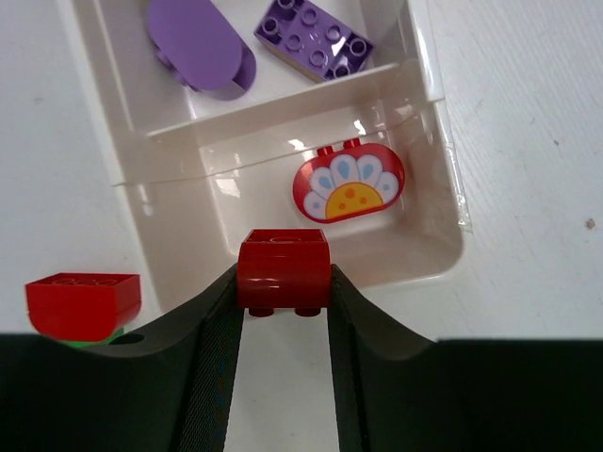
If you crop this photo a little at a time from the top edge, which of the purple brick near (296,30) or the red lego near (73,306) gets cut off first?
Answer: the purple brick
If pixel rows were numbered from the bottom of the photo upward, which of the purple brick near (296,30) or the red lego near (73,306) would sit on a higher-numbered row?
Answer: the purple brick
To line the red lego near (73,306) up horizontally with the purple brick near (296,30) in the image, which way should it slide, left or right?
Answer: right
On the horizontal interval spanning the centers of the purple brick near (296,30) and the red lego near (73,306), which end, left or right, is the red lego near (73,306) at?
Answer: left
